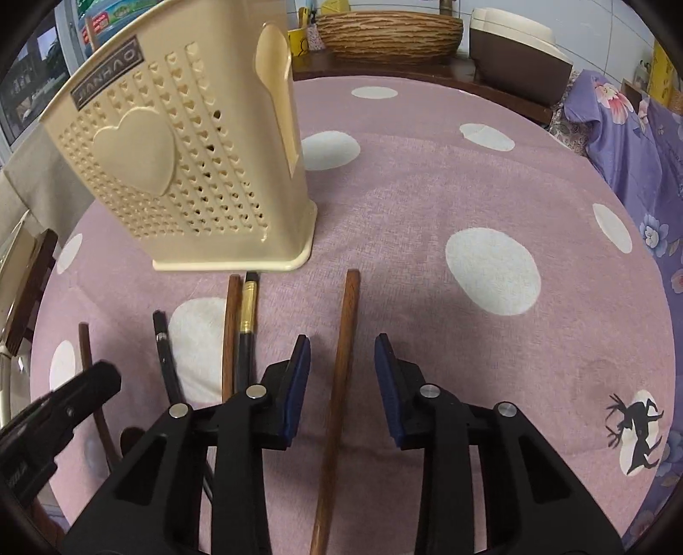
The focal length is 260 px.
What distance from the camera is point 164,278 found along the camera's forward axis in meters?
0.165

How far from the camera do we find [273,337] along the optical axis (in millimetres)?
135

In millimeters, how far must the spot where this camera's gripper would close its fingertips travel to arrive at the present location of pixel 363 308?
24

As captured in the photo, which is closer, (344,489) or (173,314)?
(344,489)

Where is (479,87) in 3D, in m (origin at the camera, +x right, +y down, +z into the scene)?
(0.271, -0.373, 0.365)

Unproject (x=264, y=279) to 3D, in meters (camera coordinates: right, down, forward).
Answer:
(-0.047, 0.002, 0.156)

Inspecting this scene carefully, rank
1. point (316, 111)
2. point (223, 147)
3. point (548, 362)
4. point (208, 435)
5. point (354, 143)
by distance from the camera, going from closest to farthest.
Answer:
point (208, 435) < point (223, 147) < point (548, 362) < point (354, 143) < point (316, 111)

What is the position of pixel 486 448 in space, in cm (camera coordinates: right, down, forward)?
(4.6, 5.4, 6.0)

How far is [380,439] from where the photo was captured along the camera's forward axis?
102 mm

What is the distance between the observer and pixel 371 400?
11.3 centimetres

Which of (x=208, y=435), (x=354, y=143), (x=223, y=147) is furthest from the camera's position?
(x=354, y=143)

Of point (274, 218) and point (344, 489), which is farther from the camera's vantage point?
point (274, 218)

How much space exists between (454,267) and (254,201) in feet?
0.386

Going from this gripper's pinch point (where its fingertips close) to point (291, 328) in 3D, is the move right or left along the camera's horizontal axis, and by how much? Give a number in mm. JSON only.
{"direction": "left", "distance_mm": 28}

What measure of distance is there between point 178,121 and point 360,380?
0.456ft

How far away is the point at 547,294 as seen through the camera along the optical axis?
131mm

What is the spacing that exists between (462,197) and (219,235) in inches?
6.82

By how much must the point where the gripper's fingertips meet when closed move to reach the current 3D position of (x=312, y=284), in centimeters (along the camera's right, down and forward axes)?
(-1.8, -3.1, 2.2)

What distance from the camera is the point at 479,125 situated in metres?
0.254

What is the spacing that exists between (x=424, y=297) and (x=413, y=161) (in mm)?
134

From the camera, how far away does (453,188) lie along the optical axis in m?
0.188

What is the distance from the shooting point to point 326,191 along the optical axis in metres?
0.195

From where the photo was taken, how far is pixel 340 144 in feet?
0.769

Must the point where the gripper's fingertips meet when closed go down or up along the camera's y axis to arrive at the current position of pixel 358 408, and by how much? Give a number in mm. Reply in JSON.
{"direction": "down", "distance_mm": 25}

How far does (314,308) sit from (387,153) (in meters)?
0.162

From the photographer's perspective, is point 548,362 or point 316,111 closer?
point 548,362

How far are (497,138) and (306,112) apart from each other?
24.0 centimetres
